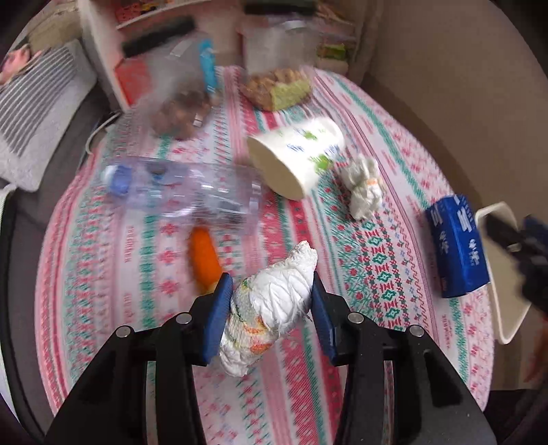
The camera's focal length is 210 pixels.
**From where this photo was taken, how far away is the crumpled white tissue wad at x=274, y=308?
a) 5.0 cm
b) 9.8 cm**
b)

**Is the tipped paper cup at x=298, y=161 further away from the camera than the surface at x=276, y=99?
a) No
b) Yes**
a)

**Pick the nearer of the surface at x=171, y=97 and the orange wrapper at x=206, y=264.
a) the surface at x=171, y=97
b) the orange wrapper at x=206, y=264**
b)

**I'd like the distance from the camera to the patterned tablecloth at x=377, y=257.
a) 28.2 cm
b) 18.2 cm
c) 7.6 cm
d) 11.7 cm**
b)

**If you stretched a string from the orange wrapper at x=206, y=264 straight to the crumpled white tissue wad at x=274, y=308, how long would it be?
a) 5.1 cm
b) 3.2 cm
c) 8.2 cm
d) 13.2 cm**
c)

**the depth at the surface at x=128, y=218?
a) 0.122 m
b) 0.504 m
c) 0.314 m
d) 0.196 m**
d)

